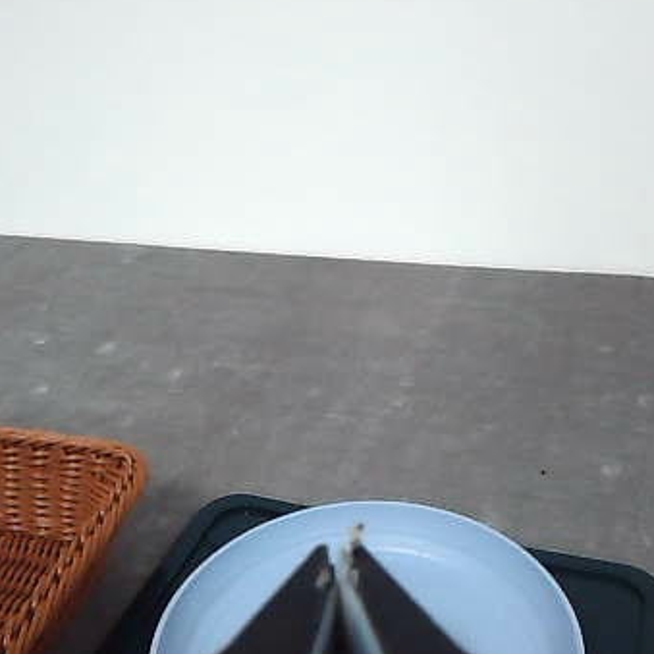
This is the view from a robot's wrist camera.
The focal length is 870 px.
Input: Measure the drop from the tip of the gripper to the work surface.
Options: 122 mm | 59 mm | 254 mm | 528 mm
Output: 254 mm
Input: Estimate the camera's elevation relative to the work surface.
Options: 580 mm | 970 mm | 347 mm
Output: 347 mm
